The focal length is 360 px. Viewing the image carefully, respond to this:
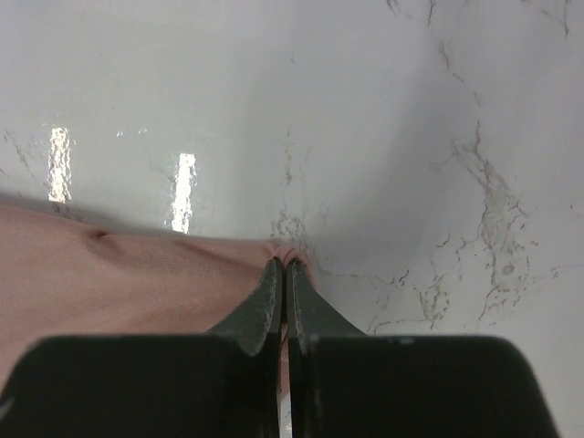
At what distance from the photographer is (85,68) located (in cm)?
14.7

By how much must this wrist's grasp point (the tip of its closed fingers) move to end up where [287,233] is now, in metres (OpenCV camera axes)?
(0.001, -0.015, 0.003)

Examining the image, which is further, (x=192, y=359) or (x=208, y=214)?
(x=208, y=214)

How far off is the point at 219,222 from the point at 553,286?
14.0 cm

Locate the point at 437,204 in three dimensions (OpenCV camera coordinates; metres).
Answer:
(0.058, -0.006, 0.140)

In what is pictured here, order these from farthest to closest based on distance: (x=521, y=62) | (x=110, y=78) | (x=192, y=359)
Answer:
(x=110, y=78), (x=521, y=62), (x=192, y=359)

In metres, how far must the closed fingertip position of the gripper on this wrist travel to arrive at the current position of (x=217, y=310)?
0.040

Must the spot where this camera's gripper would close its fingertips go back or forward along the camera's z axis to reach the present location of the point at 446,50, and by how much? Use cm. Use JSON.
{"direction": "back", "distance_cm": 2.2}

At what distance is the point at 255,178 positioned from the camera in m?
0.148

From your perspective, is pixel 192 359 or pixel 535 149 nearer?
pixel 192 359

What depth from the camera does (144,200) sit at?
0.157 m

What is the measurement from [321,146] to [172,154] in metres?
0.063

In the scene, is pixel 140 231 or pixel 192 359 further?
pixel 140 231

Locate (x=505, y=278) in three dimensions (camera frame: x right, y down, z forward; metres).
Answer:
(0.088, 0.024, 0.144)

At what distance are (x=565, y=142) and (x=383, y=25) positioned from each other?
0.259ft

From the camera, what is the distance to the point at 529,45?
0.123m

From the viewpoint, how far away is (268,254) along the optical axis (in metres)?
0.154

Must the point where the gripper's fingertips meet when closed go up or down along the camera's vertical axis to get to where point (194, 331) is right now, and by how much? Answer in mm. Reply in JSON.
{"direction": "down", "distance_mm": 31}

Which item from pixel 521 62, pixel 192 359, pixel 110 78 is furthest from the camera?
pixel 110 78

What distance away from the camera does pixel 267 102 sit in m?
0.140

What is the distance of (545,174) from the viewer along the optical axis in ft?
0.434

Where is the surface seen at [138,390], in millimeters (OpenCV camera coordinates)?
(-14, 15, 31)

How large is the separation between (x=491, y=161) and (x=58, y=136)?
18.0 centimetres

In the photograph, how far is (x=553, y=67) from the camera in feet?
0.406

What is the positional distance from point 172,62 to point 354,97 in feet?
0.240

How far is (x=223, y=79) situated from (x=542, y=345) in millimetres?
171

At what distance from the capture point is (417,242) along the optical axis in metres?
0.145
